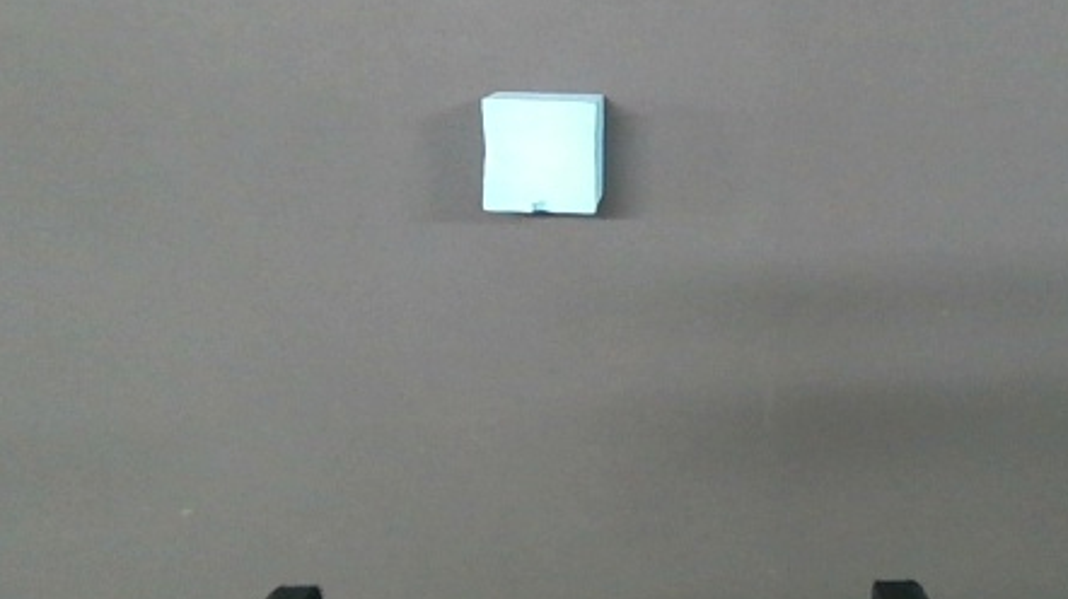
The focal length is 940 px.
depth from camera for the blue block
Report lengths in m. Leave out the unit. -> 0.511
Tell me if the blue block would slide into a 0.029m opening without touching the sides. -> No
